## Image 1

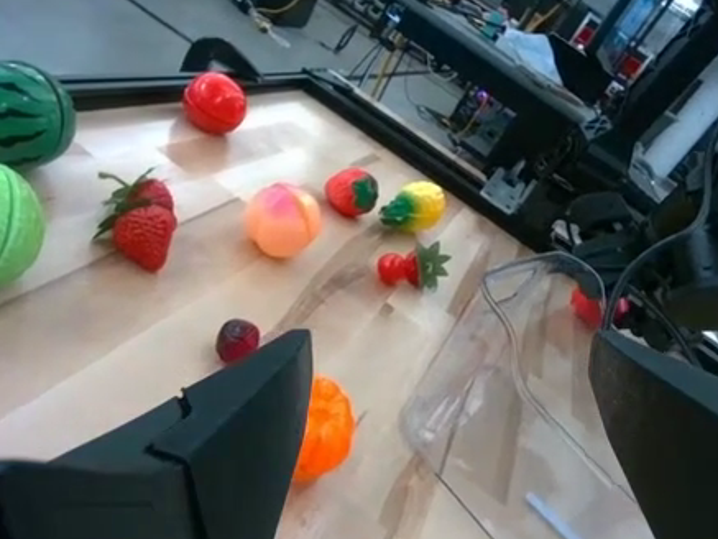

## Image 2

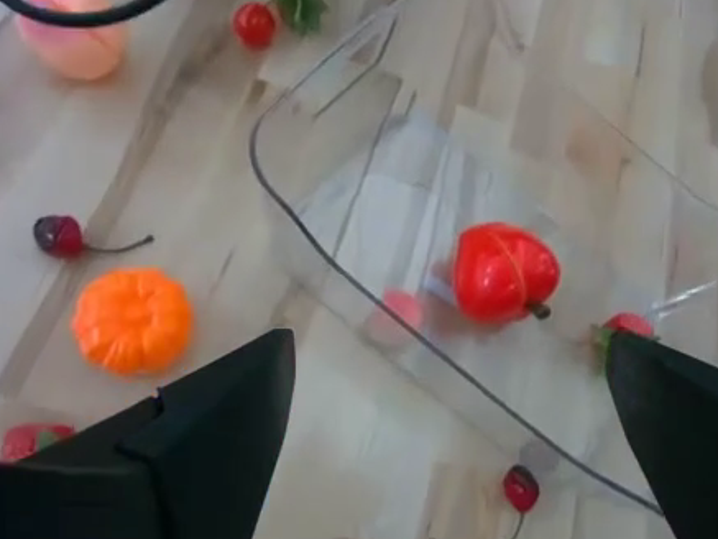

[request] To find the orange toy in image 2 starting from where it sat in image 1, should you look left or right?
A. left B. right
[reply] A.
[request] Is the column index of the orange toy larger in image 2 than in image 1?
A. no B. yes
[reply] A.
